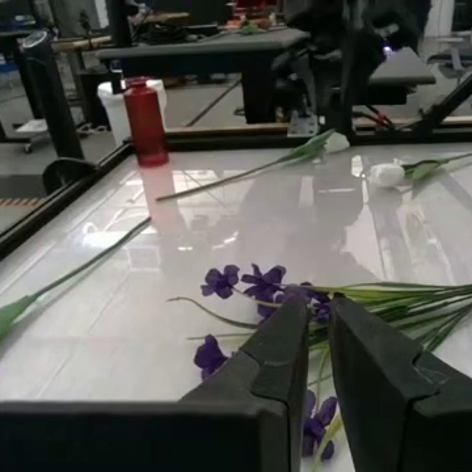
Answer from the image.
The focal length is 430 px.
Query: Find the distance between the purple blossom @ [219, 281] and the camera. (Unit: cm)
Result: About 31.0 cm.
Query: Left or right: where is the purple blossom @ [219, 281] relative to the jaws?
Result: Hmm, left.
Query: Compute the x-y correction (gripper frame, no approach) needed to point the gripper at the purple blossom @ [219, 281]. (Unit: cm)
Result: Go 5.5 cm to the left and 7.9 cm down.
